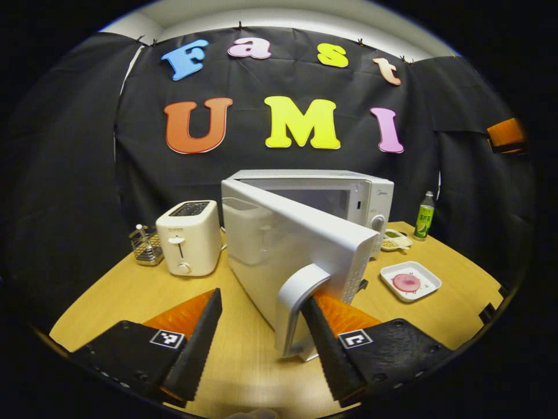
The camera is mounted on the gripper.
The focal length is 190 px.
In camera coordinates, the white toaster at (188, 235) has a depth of 34.6 centimeters.
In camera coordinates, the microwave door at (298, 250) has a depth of 15.5 centimeters.
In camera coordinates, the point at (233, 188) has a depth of 28.1 centimeters.
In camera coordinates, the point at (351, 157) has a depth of 78.0 centimeters.
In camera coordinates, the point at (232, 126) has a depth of 68.1 centimeters.
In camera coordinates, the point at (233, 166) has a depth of 71.4 centimeters.
